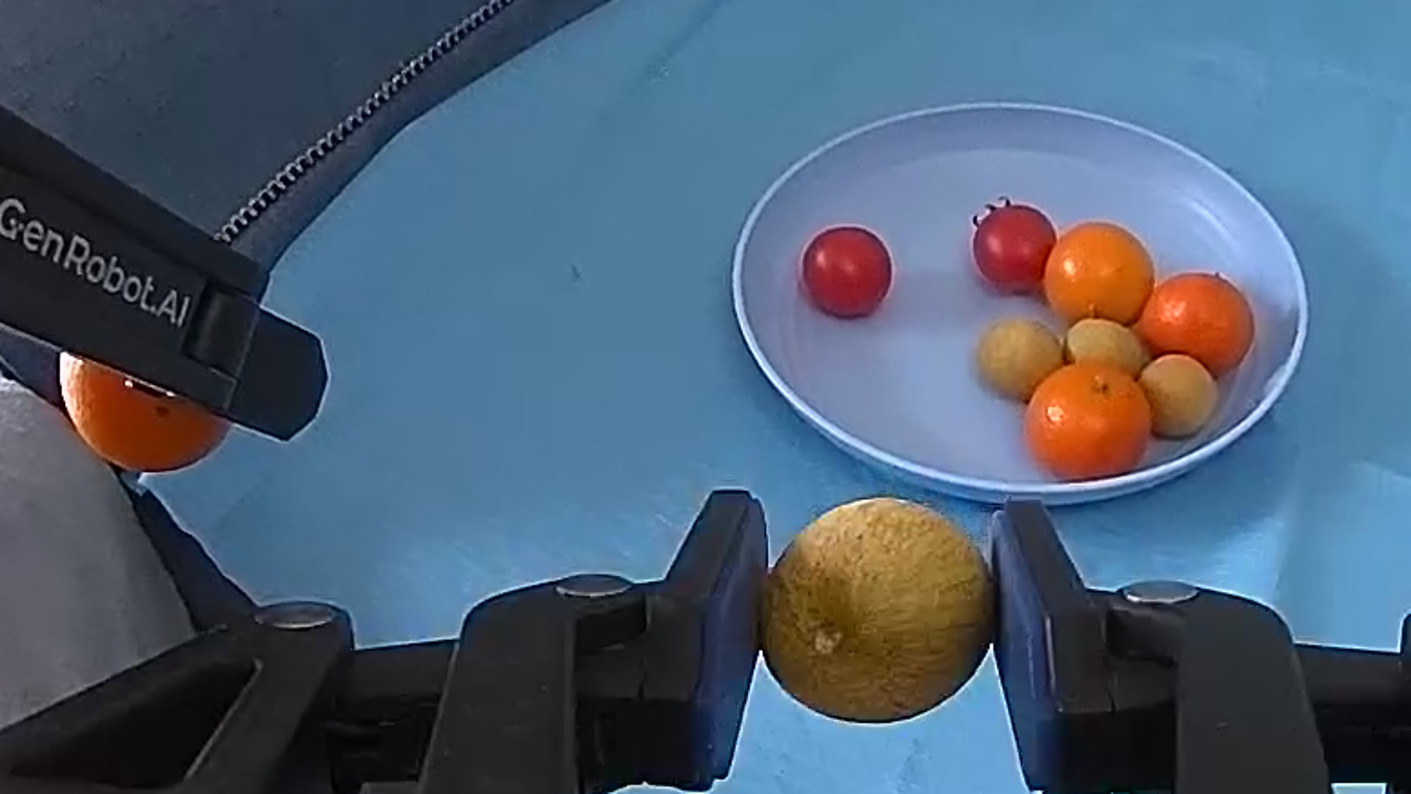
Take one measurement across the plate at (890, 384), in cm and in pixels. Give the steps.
True size ≈ 19.4 cm
Opposite edges: (732, 286), (1306, 319)
Size in the image = √((1306 − 732)² + (319 − 286)²) = 575 px
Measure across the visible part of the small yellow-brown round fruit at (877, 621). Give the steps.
True size ≈ 2.2 cm
Opposite edges: (877, 498), (877, 722)
Size in the image = 722 − 498 = 224 px
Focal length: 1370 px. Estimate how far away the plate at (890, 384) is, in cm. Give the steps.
Distance = focal length × true size / size in the image = 1370 × 19.4 / 575 = 46.2 cm
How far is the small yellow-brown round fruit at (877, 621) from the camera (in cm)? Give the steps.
Distance = focal length × true size / size in the image = 1370 × 2.2 / 224 = 13.5 cm
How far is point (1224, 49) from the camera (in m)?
0.605
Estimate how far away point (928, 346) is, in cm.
46.1
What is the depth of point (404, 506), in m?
0.406
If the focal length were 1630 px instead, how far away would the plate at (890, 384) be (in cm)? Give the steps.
Distance = focal length × true size / size in the image = 1630 × 19.4 / 575 = 55.0 cm
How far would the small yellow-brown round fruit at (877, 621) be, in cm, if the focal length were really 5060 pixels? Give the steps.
Distance = focal length × true size / size in the image = 5060 × 2.2 / 224 = 49.7 cm
